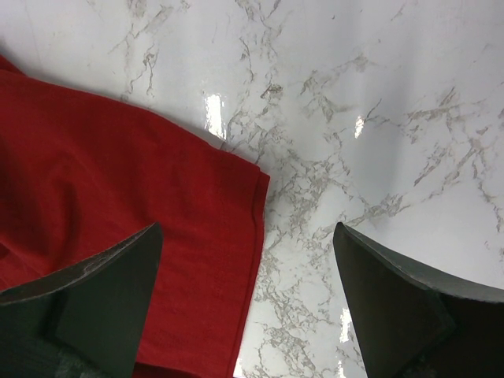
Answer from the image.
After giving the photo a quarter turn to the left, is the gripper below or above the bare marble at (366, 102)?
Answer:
below
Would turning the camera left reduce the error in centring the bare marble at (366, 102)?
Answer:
no
